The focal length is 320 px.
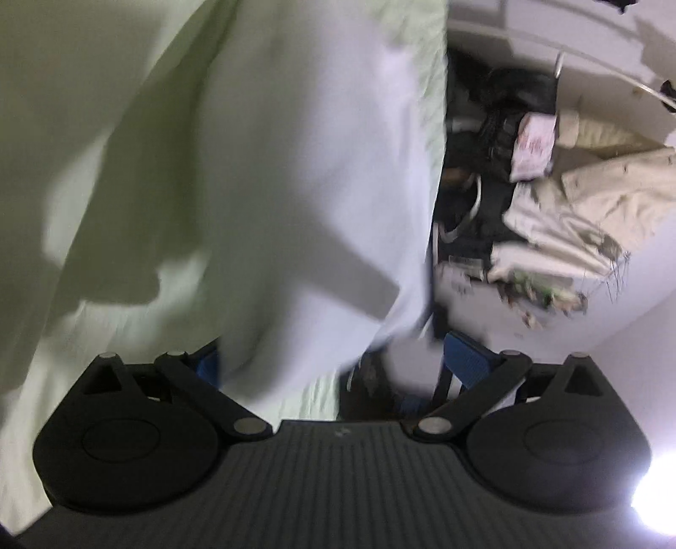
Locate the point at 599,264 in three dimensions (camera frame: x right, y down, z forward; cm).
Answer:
(125.3, -0.7, 115.2)

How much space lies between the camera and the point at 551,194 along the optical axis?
1.073m

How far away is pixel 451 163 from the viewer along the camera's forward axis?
46.21 inches

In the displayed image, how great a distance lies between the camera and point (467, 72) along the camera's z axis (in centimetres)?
90.1

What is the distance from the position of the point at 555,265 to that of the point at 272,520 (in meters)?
1.551

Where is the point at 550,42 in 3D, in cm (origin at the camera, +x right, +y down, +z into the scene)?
(80.1, -85.3, 77.3)

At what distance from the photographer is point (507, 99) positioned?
840 mm

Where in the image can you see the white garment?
[304,203]

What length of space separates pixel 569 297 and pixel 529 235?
2.668 feet

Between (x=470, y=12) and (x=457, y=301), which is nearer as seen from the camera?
(x=470, y=12)

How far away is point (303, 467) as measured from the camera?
5.3 centimetres

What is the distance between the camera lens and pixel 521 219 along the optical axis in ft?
3.906

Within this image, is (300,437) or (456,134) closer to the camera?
(300,437)

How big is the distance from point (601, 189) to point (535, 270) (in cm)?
52.6

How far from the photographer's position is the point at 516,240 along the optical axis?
125.6 centimetres

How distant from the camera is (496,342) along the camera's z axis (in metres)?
3.061

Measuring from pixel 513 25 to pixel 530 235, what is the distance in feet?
2.951

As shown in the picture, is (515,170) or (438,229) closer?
(515,170)
